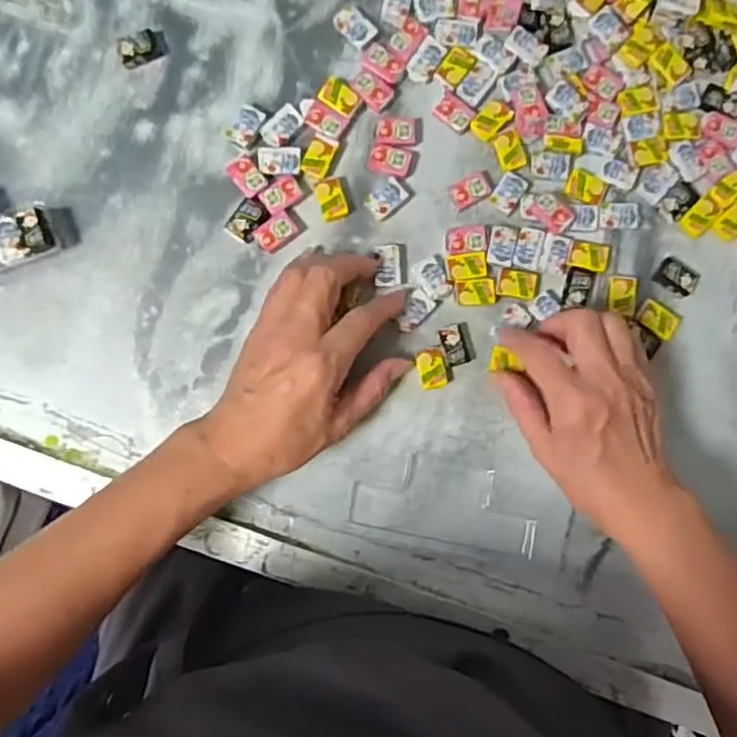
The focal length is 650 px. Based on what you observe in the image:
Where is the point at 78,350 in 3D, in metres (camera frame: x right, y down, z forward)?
(-0.184, -0.011, 0.442)

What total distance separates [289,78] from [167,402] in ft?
0.747

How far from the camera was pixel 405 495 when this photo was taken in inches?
16.86

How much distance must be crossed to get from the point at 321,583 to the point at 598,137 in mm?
344

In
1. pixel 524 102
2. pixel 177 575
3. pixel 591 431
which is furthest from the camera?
pixel 177 575

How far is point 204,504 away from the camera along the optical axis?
0.376 metres

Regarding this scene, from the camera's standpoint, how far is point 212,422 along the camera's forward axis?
0.388 m

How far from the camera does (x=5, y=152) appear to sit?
17.69 inches

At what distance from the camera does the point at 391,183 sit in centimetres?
42.7

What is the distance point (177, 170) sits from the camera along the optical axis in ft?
1.449

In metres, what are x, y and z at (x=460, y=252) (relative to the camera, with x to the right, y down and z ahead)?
(0.062, -0.075, 0.420)

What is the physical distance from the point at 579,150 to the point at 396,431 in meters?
0.220

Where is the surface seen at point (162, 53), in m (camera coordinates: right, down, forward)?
(-0.132, -0.206, 0.442)

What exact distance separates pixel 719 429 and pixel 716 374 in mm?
37

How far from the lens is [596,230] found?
417 mm

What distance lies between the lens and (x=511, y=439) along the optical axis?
1.385 feet

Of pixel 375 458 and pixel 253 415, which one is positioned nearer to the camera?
pixel 253 415

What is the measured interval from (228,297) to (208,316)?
0.018 m

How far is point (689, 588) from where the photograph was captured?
0.331m

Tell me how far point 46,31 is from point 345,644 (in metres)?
0.428

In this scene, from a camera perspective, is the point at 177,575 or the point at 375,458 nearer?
the point at 375,458

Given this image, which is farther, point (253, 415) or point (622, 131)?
point (622, 131)

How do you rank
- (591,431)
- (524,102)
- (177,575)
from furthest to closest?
(177,575) > (524,102) > (591,431)
